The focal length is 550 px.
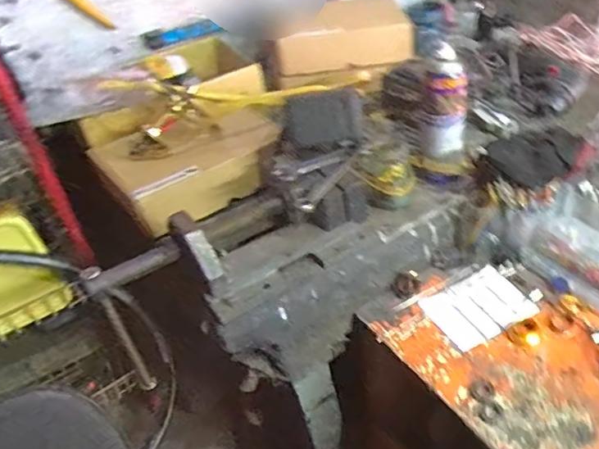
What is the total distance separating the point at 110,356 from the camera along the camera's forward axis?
4.485ft

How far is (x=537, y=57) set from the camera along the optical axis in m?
1.064

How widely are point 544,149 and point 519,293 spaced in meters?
0.224

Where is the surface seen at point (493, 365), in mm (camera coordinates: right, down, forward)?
(259, 189, 693)

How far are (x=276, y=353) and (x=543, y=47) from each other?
0.809 metres

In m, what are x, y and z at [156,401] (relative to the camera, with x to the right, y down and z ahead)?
(-0.271, 0.349, 1.142)

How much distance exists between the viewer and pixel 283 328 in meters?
0.767

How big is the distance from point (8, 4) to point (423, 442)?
1017 millimetres

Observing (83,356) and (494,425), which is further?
(83,356)

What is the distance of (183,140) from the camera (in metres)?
0.955

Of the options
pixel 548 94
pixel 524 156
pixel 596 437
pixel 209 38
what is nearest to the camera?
pixel 596 437

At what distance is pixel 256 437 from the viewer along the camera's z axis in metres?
1.104

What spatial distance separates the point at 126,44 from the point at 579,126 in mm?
897

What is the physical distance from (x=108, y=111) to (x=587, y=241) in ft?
2.691

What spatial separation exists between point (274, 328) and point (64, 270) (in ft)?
1.513

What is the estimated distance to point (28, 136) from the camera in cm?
101.6

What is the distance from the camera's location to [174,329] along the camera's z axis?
1108 millimetres

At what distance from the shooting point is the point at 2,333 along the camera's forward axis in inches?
42.09

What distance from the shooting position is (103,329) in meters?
1.327

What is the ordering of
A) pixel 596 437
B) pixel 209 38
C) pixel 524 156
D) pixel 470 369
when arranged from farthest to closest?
pixel 209 38 > pixel 524 156 > pixel 470 369 > pixel 596 437

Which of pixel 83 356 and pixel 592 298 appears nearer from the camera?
pixel 592 298

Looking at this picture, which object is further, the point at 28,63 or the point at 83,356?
the point at 83,356

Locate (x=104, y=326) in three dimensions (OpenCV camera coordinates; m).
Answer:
(-0.418, 0.229, 1.320)
